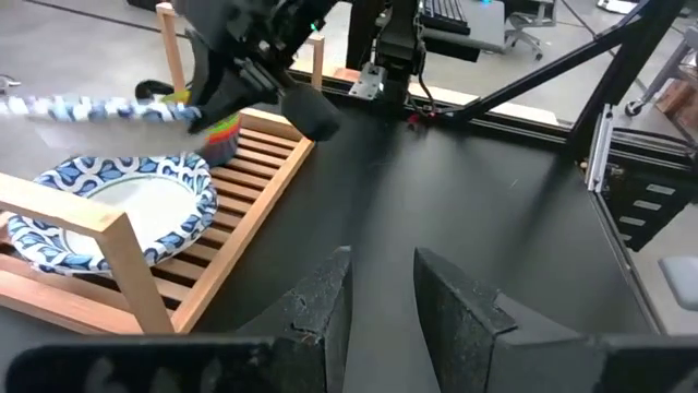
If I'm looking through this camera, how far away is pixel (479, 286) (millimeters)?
That's 77 millimeters.
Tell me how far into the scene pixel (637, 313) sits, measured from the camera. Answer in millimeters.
Estimated at 410 millimeters.
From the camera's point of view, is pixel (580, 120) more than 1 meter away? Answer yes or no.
no
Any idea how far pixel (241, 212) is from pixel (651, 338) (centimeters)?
I get 44.5 centimeters.
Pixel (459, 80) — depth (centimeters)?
About 284.6 centimeters.
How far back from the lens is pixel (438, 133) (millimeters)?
I'd estimate 659 millimeters.
